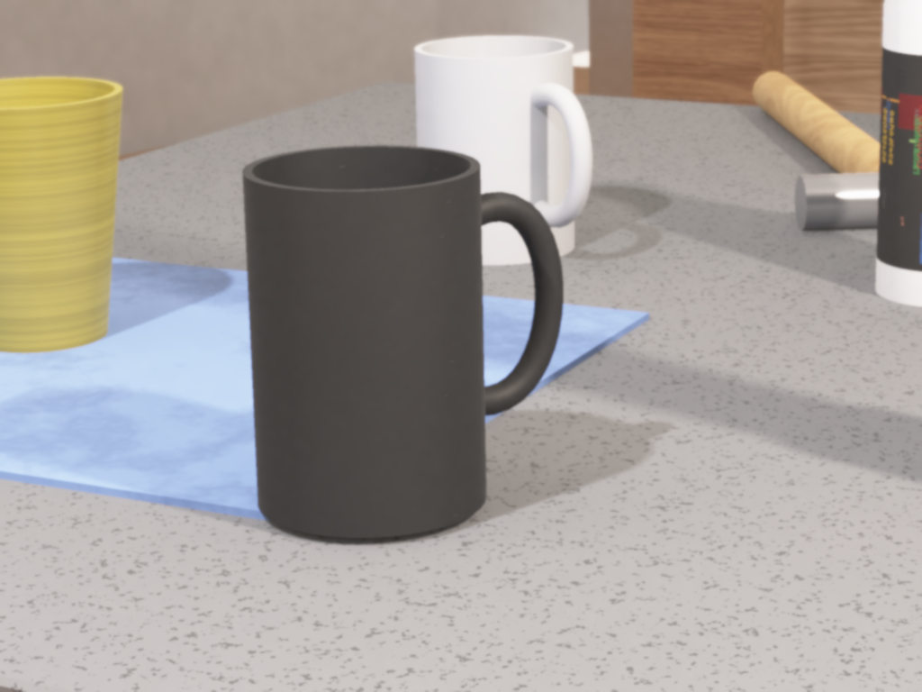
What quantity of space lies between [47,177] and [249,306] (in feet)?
0.69

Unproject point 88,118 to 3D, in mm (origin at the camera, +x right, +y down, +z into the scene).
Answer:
(-146, -89, 907)

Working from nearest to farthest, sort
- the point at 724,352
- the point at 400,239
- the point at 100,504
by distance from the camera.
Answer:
the point at 400,239 < the point at 100,504 < the point at 724,352

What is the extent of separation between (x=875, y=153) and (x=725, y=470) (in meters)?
0.44

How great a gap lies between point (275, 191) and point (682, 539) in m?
0.17

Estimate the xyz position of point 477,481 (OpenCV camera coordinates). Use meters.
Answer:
(0.005, 0.043, 0.735)

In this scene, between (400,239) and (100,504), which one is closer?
(400,239)

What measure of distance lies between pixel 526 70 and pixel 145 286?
0.20 meters

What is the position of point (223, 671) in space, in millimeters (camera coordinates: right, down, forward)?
(-64, 88, 626)

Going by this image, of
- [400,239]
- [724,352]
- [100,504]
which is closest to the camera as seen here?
[400,239]

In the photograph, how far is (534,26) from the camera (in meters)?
5.81

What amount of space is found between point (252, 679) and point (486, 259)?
0.47m

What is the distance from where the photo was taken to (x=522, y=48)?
3.649ft

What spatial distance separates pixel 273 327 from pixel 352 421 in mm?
38

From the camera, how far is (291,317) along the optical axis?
70.4cm

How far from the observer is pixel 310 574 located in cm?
69.5

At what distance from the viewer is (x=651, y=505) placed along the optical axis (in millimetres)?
747

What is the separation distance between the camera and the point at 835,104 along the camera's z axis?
3.24 meters

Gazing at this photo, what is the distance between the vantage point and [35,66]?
4521 millimetres

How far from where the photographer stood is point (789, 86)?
4.546 ft

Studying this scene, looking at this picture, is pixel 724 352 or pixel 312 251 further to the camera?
pixel 724 352

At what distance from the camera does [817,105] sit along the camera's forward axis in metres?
1.32
